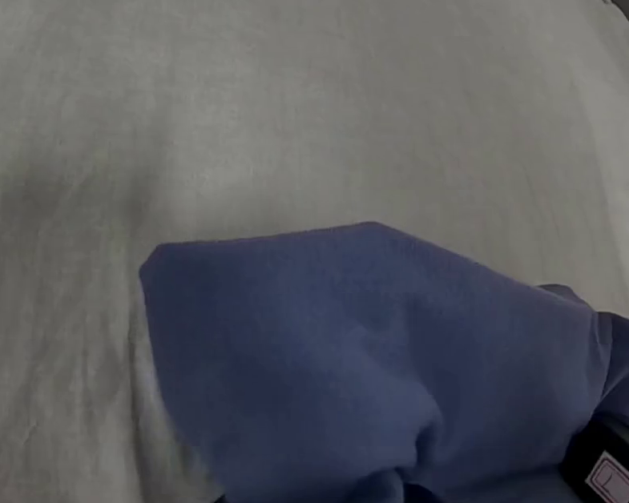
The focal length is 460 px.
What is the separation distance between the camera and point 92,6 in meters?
0.143

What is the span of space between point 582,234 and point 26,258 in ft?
0.996

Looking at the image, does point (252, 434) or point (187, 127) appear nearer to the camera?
point (252, 434)

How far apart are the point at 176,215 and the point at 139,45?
70 mm

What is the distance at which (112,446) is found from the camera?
99 mm

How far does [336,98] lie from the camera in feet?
0.615

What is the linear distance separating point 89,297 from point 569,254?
25.6 centimetres

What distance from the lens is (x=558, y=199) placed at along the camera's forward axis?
0.266 metres

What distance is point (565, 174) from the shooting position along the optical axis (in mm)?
286

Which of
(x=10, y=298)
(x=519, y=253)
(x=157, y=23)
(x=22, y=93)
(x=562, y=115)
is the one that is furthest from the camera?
(x=562, y=115)

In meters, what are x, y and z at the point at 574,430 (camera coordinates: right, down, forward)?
(0.107, 0.072, 0.156)

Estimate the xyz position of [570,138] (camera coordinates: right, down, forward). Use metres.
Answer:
(0.202, -0.094, 0.318)

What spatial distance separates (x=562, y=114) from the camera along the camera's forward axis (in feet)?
1.072

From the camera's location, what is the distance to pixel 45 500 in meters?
0.085

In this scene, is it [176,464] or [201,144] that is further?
[201,144]

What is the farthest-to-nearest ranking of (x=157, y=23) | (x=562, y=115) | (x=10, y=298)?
1. (x=562, y=115)
2. (x=157, y=23)
3. (x=10, y=298)

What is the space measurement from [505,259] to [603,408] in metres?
0.085

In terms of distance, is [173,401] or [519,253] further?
[519,253]

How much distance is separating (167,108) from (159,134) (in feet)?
0.038

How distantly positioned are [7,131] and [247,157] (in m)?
0.079

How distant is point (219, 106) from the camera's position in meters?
0.154

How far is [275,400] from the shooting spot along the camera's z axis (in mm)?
101

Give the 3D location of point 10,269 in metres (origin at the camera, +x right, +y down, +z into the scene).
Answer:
(-0.078, 0.003, 0.100)
